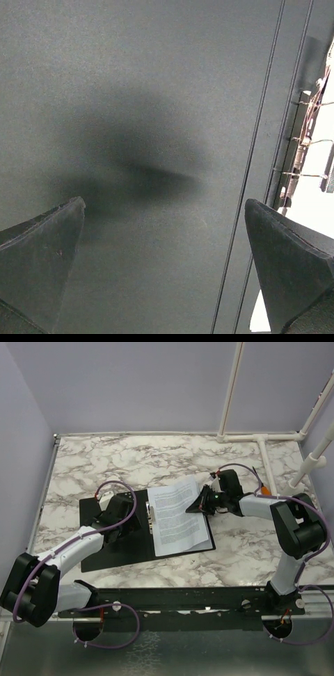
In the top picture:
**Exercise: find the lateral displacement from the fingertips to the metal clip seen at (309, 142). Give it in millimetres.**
97 millimetres to the right

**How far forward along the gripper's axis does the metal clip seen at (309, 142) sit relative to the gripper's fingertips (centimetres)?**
approximately 5.1 centimetres

